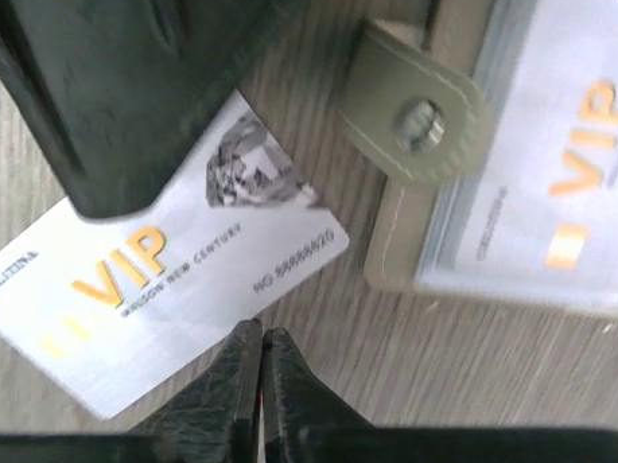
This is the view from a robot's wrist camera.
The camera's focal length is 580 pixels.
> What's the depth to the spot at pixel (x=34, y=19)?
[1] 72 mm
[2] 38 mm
1
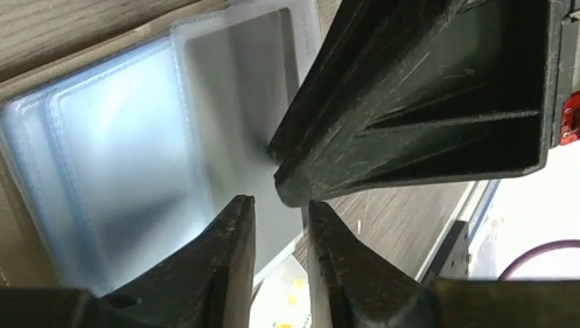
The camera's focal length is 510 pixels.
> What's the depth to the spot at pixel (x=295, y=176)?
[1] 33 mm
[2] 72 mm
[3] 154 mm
3
